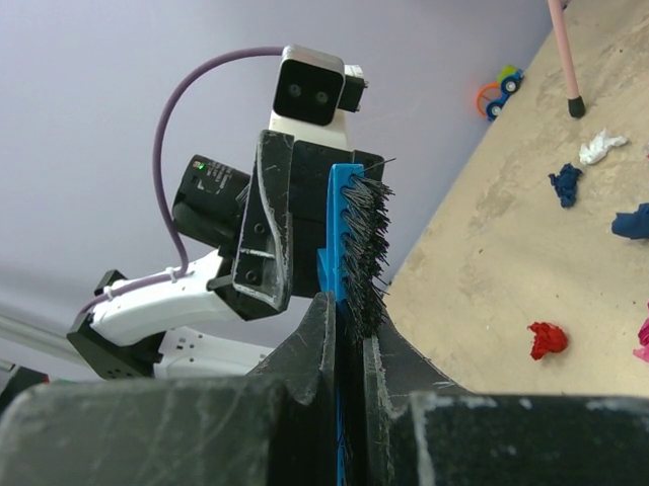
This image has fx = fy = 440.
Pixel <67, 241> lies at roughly 77.7 cm from the camera.
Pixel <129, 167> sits 75.8 cm from the camera.
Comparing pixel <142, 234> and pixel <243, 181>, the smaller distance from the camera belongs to pixel <243, 181>.
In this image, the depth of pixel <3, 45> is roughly 68.2 cm.
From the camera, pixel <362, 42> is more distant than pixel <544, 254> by 23.2 cm.
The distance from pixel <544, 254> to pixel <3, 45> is 81.9 cm.
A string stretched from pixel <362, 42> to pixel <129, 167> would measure 44.8 cm.
